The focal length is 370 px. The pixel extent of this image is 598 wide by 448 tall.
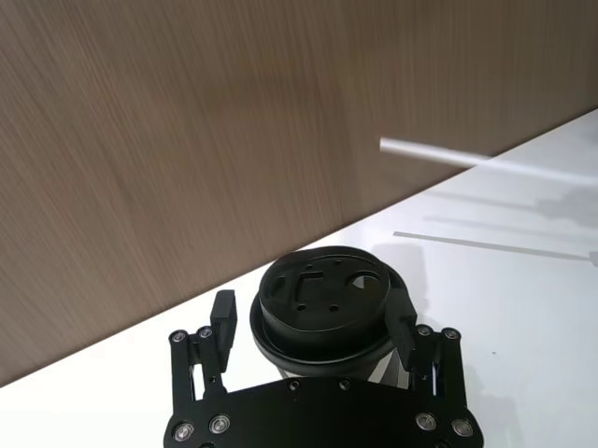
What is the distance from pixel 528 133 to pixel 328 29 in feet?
1.210

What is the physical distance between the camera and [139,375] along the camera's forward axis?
0.315 metres

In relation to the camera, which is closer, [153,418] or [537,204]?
[153,418]

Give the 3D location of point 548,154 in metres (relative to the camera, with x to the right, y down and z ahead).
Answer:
(0.341, -0.088, 0.502)

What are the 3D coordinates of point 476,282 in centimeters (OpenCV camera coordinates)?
(15.8, 5.7, 32.9)

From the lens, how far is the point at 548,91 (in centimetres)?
52.7

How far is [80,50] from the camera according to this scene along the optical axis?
0.280 metres

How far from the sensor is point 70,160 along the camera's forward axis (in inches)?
11.87

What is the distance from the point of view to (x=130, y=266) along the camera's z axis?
1.157ft

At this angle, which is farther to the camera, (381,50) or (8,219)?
(381,50)

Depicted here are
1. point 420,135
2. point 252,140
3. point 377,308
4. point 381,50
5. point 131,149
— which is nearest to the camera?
point 377,308

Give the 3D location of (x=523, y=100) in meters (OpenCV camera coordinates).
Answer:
(0.313, -0.166, 0.512)

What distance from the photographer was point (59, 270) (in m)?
0.326

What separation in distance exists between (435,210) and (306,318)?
31.6cm

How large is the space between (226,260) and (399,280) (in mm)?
236

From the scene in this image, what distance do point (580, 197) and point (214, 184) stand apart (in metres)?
0.401

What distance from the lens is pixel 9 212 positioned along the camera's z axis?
0.969 feet

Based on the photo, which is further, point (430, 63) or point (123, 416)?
point (430, 63)

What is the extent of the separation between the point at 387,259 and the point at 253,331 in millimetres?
224

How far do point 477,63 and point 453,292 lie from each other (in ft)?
0.982

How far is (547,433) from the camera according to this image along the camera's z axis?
0.690 feet

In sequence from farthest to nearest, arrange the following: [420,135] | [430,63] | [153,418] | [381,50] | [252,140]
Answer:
[420,135] > [430,63] > [381,50] > [252,140] > [153,418]

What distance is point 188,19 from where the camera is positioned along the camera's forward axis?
0.996 ft
